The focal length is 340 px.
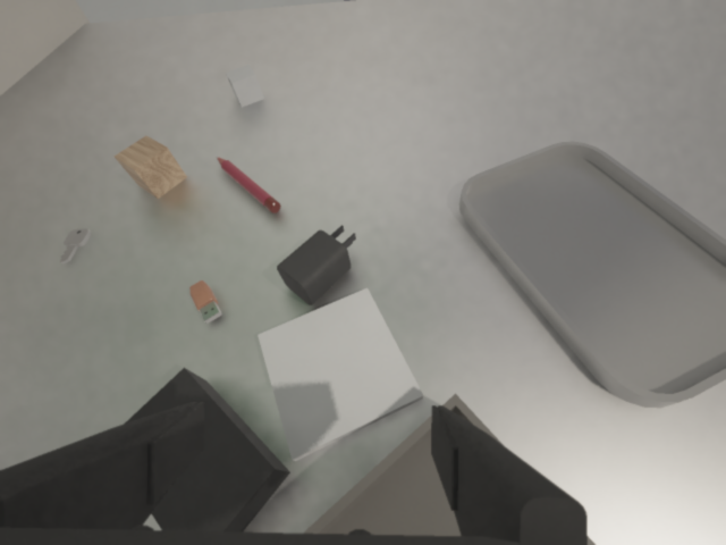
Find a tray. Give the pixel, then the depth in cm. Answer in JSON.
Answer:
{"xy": [609, 268], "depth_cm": 24.0}

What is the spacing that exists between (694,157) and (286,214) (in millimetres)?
355

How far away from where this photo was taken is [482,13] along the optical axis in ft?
1.581

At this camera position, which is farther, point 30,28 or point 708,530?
point 30,28

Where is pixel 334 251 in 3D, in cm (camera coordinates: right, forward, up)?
(-2.0, 24.0, 1.5)

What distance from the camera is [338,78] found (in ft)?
1.389

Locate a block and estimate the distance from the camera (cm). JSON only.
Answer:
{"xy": [220, 470], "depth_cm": 17.2}

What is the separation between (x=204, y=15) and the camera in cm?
58.1

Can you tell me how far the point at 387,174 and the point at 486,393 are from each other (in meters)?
0.207

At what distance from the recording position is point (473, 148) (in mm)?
328

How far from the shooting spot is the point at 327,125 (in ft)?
1.222

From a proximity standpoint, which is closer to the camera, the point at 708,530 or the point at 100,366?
the point at 708,530

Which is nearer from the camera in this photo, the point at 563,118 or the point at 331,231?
the point at 331,231

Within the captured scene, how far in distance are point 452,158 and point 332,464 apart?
0.891 ft

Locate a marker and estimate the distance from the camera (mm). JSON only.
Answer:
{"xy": [250, 185], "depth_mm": 314}

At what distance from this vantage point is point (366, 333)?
22.7 centimetres

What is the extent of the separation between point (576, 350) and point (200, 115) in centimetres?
44.8

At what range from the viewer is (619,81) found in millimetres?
363

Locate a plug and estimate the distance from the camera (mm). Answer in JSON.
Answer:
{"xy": [317, 265], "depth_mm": 235}

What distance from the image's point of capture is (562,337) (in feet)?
0.722

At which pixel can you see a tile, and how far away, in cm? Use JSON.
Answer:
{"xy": [336, 372], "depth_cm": 21.4}

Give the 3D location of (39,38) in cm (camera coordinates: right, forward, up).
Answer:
(-51.1, 54.1, 37.0)
